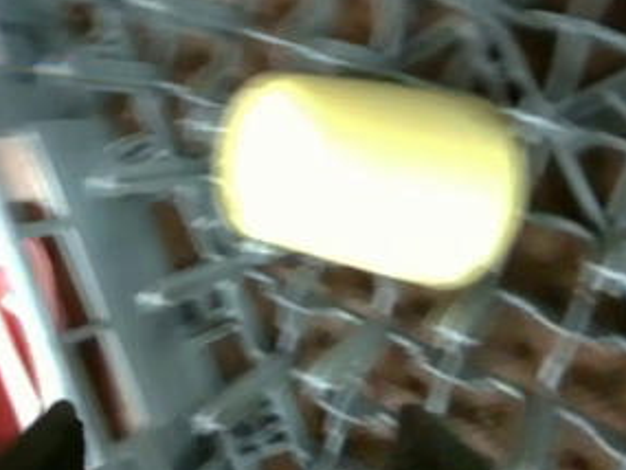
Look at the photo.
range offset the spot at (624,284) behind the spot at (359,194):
77 mm
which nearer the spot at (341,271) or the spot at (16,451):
the spot at (16,451)
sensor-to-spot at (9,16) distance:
356 mm
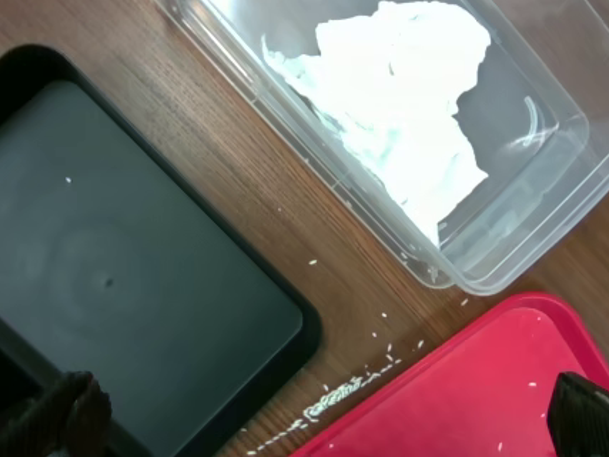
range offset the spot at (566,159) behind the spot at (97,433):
257 mm
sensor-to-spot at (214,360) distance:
339 mm
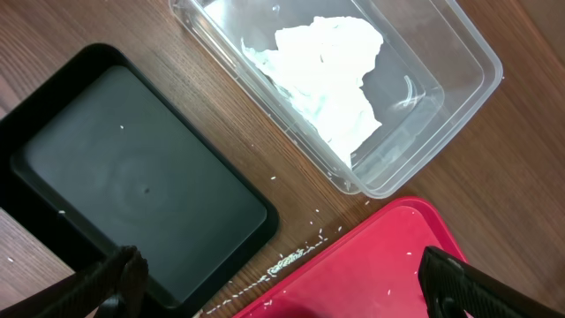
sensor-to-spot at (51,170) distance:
310 mm
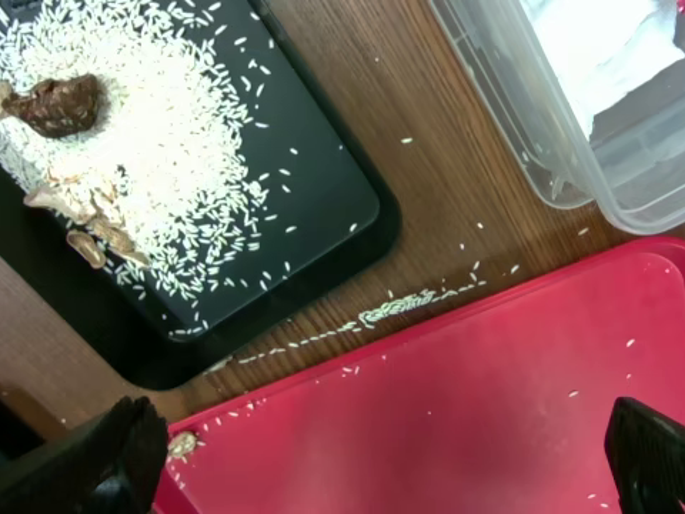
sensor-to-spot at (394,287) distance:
292 mm
